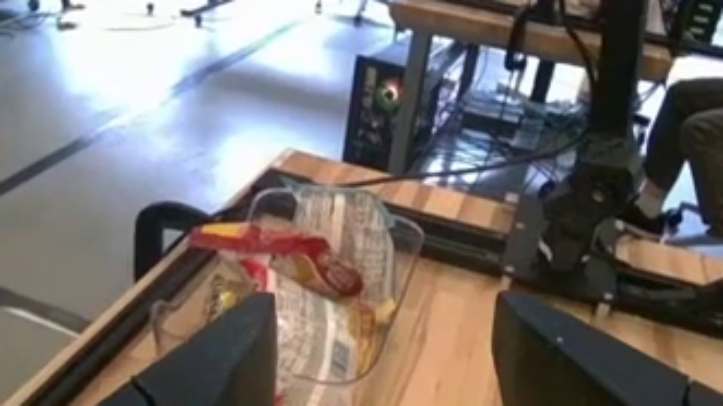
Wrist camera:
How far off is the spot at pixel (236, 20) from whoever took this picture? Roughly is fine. roughly 470 cm
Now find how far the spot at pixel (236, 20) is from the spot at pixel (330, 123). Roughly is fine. roughly 172 cm
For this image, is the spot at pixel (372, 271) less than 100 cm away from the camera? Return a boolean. true
